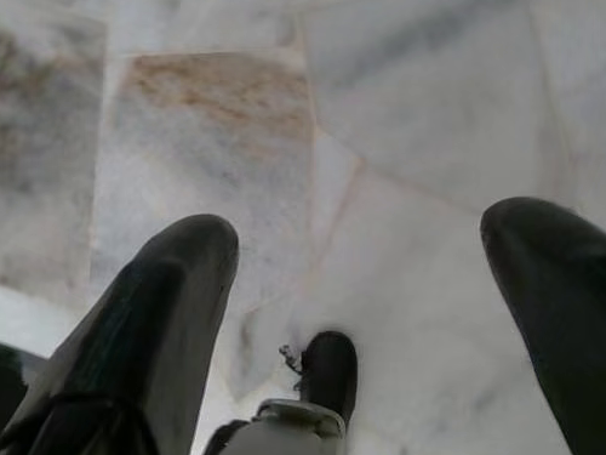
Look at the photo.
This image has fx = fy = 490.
Query: What's the distance to pixel 46,249 from the camera position?
Result: 70.8cm
Query: Camera distance of pixel 240,310?
Result: 67.4cm
Query: How far away does pixel 58,64 sit from the point where this was shot?
Result: 73.1cm
Query: From where this photo was taken, how far away is pixel 205,109?
Result: 69.8cm
Query: So how far away from us is pixel 533,89 in this picture?
Result: 66.3cm
